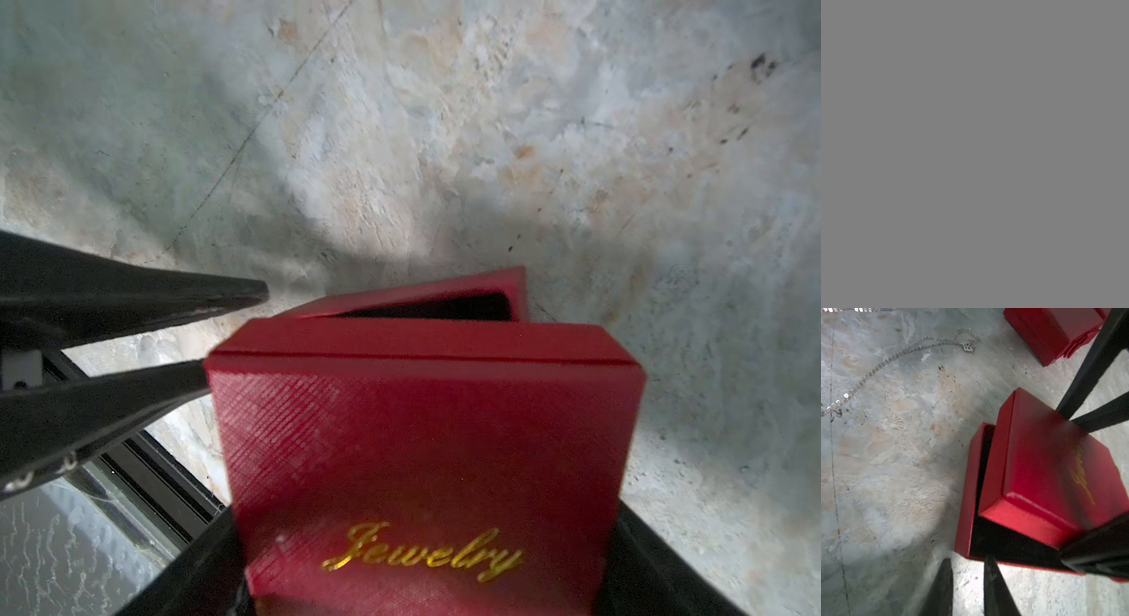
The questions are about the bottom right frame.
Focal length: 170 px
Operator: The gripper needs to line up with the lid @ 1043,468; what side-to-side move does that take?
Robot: Right by 1.5 inches
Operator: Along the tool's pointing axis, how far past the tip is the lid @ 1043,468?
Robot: 0.5 inches
